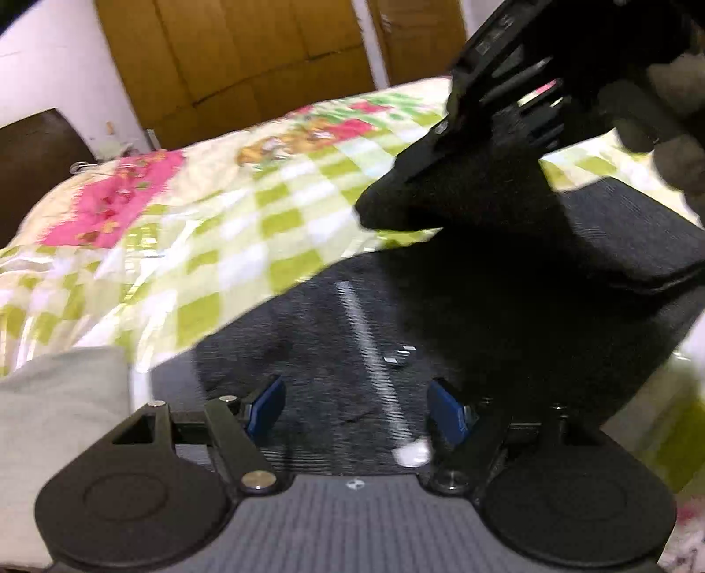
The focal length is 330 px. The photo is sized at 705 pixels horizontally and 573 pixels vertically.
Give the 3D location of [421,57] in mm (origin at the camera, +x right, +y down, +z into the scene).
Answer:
(598, -2133, 2205)

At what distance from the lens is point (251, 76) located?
166.4cm

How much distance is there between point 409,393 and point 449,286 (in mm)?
71

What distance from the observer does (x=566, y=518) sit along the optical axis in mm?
41

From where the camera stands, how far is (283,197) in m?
0.426

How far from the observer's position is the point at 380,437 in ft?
0.494

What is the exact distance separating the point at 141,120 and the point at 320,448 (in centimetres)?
241.6

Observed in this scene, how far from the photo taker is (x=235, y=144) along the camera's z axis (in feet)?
2.838

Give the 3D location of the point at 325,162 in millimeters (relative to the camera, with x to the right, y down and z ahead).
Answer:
(-44, -226, 488)

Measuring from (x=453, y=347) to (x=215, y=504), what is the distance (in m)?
0.147

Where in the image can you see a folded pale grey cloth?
[53,414]

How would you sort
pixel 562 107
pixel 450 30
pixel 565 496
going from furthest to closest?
pixel 450 30, pixel 562 107, pixel 565 496

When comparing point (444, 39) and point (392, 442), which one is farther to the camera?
point (444, 39)

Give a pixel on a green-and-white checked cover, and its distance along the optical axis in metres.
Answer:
[247, 229], 0.382 metres

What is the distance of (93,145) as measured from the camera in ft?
3.616

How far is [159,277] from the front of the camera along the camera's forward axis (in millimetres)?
361

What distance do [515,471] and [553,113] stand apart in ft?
0.523

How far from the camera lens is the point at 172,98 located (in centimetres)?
159.5

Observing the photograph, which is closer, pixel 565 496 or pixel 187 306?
pixel 565 496
